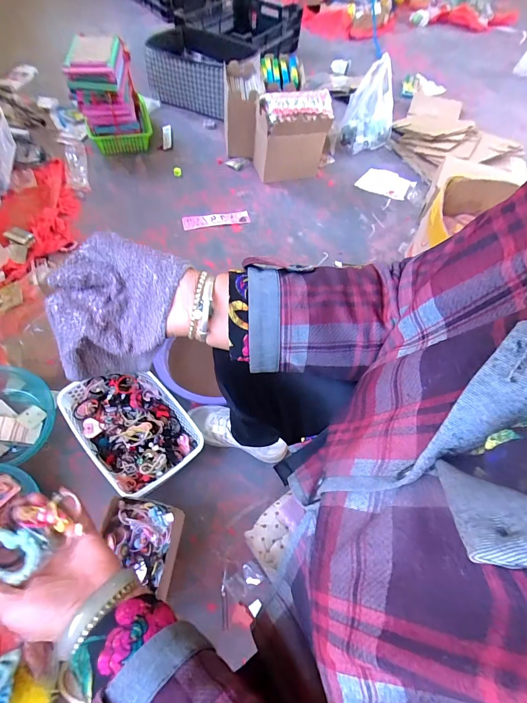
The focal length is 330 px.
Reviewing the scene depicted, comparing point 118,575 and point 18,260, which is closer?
point 118,575

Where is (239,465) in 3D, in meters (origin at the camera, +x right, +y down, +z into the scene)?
(-0.058, 0.269, 0.756)

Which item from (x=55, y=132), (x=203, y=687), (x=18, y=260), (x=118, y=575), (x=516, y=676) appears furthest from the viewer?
(x=55, y=132)

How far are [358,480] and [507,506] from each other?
0.105m

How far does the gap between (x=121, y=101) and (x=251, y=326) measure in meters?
1.460

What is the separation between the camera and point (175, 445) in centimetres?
71.7

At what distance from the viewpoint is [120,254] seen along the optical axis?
0.309m

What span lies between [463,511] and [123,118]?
5.592ft

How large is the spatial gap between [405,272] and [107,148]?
1.552m

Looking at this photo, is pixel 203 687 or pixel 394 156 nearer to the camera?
pixel 203 687

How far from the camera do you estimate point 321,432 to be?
0.378 m

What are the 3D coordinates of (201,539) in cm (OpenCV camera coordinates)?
(-13.0, 39.2, 65.1)

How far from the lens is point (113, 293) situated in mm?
328

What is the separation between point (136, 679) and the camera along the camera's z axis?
20.6cm

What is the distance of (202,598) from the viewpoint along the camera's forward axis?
602 mm

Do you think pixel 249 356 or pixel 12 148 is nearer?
pixel 249 356

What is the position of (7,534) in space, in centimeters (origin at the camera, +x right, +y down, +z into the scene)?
(-23.9, 17.1, 28.3)

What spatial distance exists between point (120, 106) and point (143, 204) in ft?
1.431

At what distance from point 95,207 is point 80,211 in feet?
0.185

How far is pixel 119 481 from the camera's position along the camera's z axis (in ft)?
2.091

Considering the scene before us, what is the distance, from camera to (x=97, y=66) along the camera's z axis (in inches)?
48.23

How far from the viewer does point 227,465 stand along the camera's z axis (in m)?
0.755

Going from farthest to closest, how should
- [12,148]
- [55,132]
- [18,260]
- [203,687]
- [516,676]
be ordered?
[55,132] > [12,148] > [18,260] > [203,687] > [516,676]
